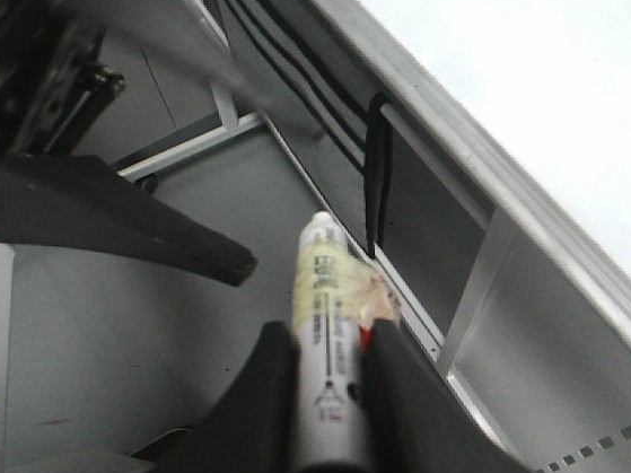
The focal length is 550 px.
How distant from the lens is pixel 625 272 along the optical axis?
226 millimetres

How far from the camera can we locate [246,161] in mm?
1399

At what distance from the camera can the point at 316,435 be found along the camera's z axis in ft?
0.289

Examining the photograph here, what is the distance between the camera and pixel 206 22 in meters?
0.138

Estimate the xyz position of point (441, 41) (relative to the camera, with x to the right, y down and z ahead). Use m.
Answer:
(0.067, -0.103, 0.287)

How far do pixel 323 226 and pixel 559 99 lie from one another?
0.151 meters

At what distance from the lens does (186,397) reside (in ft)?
3.762

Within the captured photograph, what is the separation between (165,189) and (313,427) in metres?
1.361

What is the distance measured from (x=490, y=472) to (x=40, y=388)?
129.4 centimetres

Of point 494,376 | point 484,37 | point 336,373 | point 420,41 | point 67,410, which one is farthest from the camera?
point 67,410

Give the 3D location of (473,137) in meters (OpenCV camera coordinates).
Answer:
(0.079, -0.049, 0.271)

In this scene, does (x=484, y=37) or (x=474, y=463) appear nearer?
(x=474, y=463)

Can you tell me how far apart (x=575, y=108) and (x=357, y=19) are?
14.2 centimetres

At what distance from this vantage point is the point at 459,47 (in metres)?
0.280

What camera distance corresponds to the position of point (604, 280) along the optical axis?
0.751 feet

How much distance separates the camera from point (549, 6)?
0.824ft

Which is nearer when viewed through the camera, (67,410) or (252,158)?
(67,410)

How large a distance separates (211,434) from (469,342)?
0.493m

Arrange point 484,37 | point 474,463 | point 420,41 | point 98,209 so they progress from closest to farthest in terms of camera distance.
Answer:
point 474,463
point 98,209
point 484,37
point 420,41

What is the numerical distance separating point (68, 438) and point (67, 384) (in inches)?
4.29

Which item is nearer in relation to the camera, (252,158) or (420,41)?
(420,41)

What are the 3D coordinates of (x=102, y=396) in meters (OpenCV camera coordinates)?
(-0.431, 0.324, 1.158)

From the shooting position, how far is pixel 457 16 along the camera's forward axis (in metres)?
0.281
